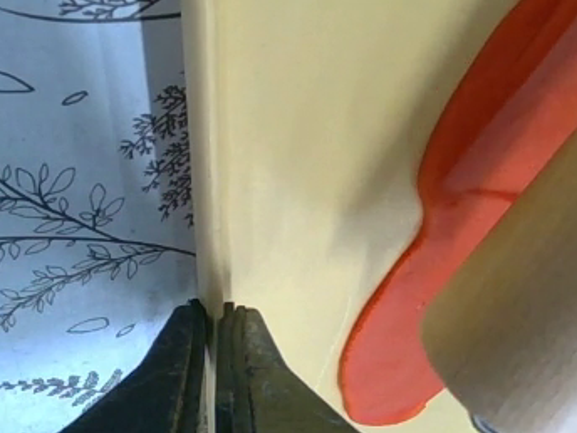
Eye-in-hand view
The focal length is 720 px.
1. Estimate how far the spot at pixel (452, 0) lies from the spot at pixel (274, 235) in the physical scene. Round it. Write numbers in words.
Six centimetres.
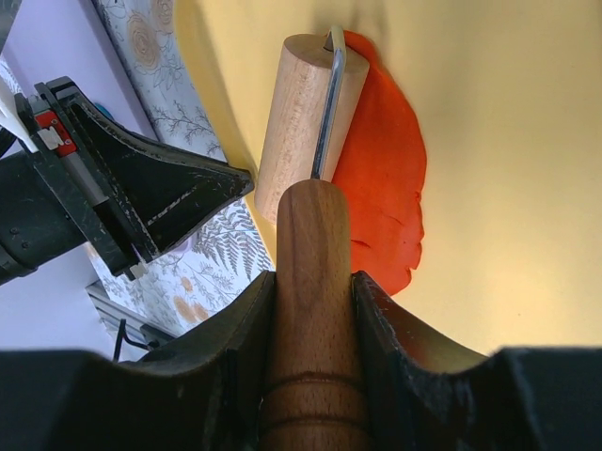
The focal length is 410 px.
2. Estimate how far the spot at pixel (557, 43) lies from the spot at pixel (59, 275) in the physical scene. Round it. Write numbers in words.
Seventy-nine centimetres.
